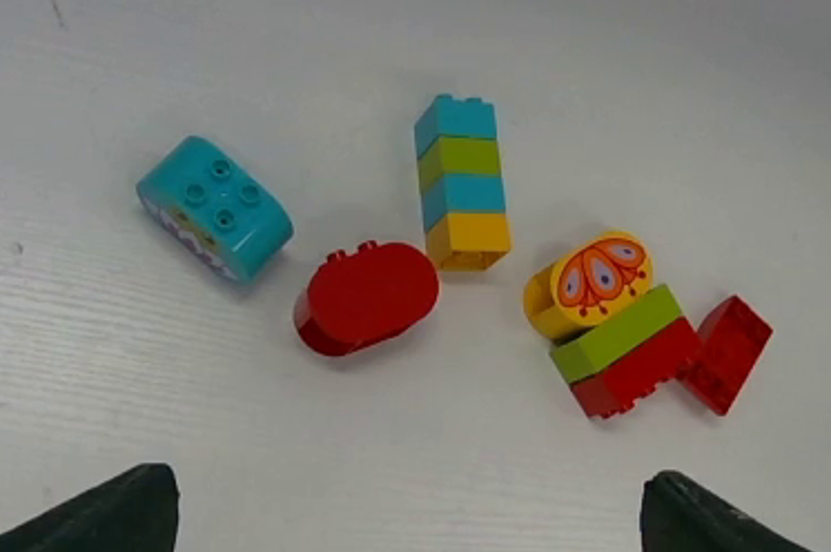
If paper is unrolled rightward across the image from beyond both, which of the cyan lego near (x=199, y=194) or the red rounded lego near (x=370, y=294) vanishes under it second?

the red rounded lego

For someone standing behind the camera and facing the same way, is the cyan lego near (x=199, y=194) to their right or left of the red rounded lego near (x=370, y=294)?

left

Suppose the photo is turned upside down. Does the cyan lego near (x=199, y=194) end up nearer the top than the red rounded lego near (x=370, y=294)?

no

